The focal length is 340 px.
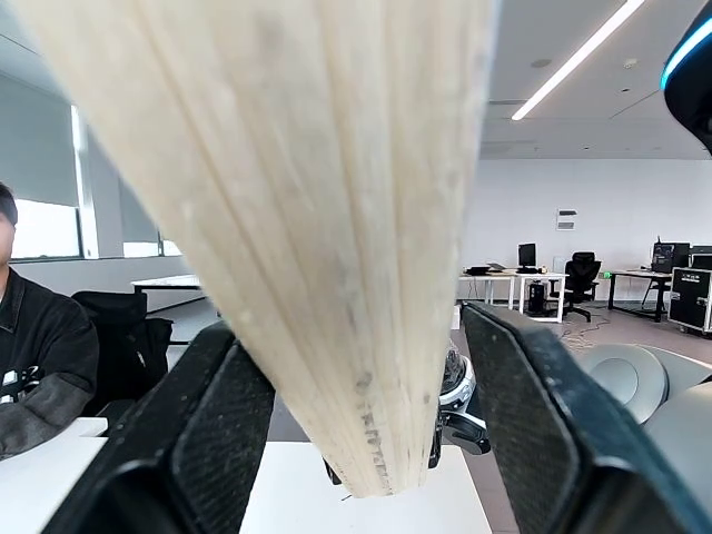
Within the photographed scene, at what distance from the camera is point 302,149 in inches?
1.57

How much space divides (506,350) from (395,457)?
0.054 metres

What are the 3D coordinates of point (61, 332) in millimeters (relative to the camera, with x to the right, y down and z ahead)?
(-734, 106, 813)

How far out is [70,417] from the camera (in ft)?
2.371

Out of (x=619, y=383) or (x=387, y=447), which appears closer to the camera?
(x=387, y=447)

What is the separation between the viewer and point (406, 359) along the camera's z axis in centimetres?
6.9

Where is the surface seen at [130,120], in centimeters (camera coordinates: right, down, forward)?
(-2.6, -1.9, 3.7)

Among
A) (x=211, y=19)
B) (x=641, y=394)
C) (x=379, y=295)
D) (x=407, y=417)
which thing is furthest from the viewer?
(x=641, y=394)

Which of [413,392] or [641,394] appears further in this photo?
[641,394]

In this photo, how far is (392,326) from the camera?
0.062m

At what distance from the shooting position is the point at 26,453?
0.611 m

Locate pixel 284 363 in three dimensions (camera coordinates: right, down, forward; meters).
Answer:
(-0.016, 0.015, 0.067)

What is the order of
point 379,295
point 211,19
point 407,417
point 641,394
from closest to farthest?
point 211,19 → point 379,295 → point 407,417 → point 641,394

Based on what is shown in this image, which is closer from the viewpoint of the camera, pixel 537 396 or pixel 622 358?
pixel 537 396

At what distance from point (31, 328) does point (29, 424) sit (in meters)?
0.245

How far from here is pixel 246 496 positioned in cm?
6.9

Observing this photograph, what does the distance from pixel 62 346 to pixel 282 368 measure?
1019 millimetres

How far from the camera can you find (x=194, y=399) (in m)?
0.057

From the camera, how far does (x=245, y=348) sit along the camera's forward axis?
0.220 ft

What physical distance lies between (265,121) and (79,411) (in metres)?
0.997

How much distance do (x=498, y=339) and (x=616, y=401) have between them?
2.3 centimetres

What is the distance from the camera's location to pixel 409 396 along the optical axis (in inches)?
3.09

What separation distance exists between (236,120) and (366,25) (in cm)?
1.7
